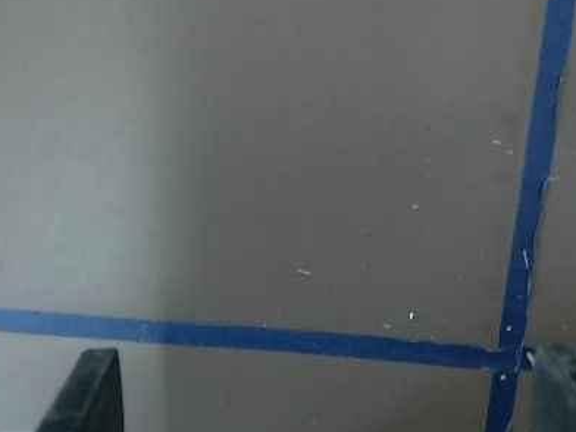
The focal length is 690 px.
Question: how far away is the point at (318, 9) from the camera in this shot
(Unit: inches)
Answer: The point at (318, 9) sits 9.4 in from the camera.

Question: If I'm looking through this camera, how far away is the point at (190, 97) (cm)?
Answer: The z-distance from the camera to the point at (190, 97) is 24.7 cm.

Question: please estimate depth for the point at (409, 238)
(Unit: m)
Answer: Along the camera's viewing axis, the point at (409, 238) is 0.257 m out.

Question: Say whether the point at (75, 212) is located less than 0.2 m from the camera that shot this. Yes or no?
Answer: No.

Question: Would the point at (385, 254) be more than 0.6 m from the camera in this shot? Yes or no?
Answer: No.

